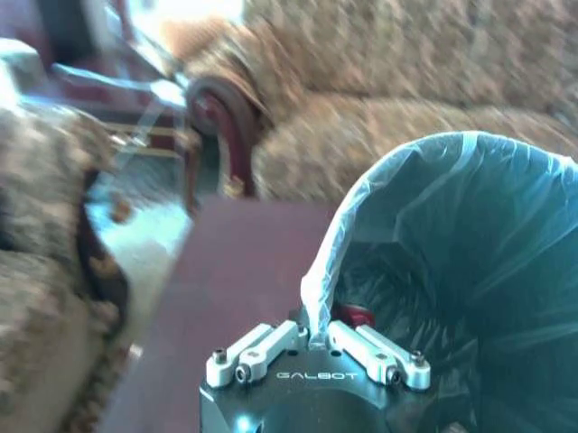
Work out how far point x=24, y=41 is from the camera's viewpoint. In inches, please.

67.8

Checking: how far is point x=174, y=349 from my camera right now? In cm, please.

60.6

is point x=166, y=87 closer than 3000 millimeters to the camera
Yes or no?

yes

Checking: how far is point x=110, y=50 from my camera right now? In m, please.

1.894

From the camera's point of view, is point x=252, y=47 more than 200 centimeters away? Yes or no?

no

